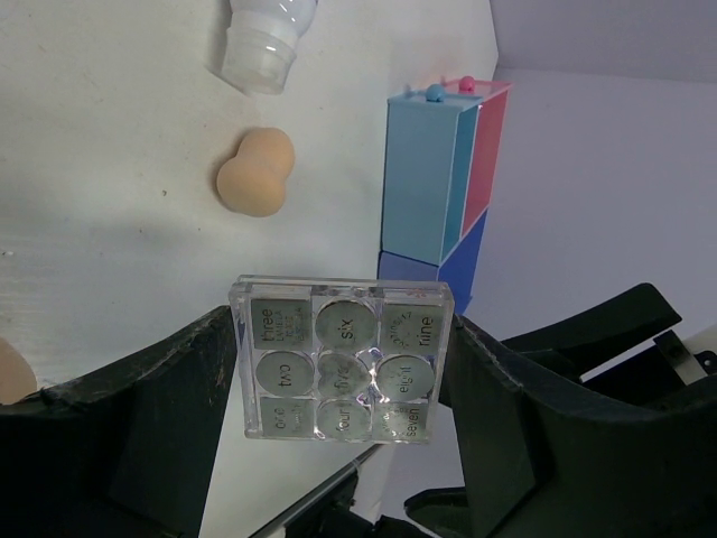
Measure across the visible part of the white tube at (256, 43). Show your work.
Physical span ≈ 3.4 cm
Edge pixels: (226, 39), (296, 49)
Apparent span = √((296 − 226)² + (49 − 39)²) = 71 px
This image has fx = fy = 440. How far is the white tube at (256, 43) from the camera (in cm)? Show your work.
Depth = focal length × physical span / apparent span = 440 × 3.4 / 71 = 21.1 cm
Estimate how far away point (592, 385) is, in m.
0.21
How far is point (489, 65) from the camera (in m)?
0.71
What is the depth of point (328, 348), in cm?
14.3
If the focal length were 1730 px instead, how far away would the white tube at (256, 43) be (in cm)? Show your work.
Depth = focal length × physical span / apparent span = 1730 × 3.4 / 71 = 82.8 cm
